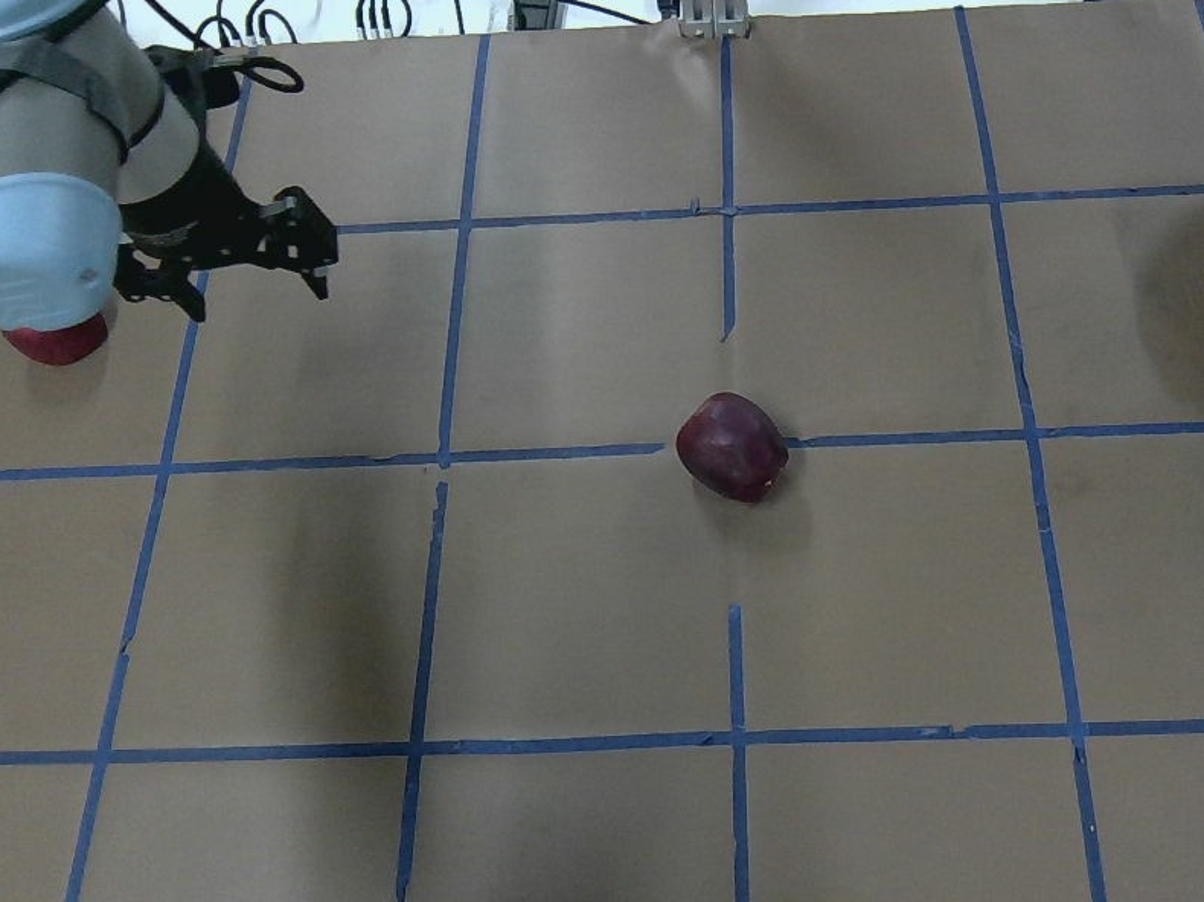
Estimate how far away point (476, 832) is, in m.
0.77
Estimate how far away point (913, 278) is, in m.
0.94
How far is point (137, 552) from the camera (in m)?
0.87
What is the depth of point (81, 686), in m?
0.83
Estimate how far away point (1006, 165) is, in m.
0.99
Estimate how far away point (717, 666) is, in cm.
80.9
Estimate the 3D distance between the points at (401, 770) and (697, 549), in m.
0.28
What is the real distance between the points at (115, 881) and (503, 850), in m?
0.28
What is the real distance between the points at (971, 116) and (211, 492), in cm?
76.5
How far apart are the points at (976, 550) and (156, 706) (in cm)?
64.7
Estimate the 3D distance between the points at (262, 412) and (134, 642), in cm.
21.4
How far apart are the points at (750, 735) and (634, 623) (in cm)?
12.3
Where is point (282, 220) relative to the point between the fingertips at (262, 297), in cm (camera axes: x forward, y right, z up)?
-8.5, 4.9, 3.9
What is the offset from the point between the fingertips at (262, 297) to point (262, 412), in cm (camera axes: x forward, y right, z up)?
12.9, -5.4, -7.9
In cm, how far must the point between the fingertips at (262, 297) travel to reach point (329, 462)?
16.3
